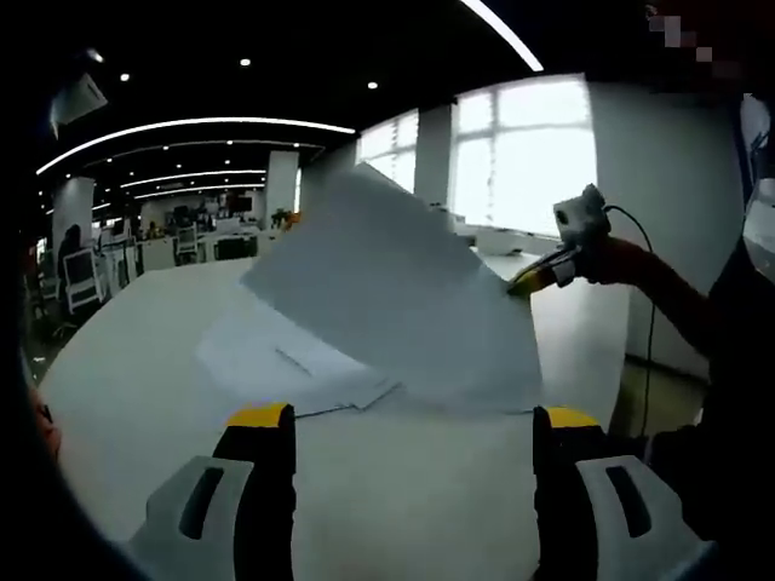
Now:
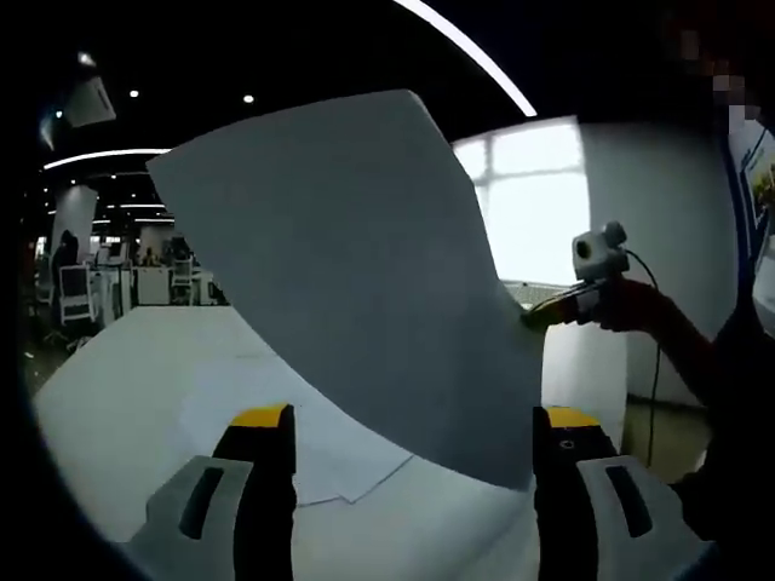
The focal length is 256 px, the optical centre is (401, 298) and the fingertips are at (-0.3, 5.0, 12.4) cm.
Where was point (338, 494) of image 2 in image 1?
[343, 406]
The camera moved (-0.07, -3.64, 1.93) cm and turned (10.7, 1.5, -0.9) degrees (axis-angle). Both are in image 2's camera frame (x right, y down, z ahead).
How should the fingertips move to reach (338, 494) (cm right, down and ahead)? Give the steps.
Same point in image 1: (343, 406)
Lens distortion: too large to triangulate
Depth ≈ 15.3 cm
Right of the camera ≈ -4.9 cm
Down from the camera ≈ 15.5 cm
Offset = (right, down, depth) - fingertips = (-4.9, 15.5, 15.3) - (-0.3, 5.0, 12.4) = (-4.6, 10.5, 2.9) cm
Between the fingers? no
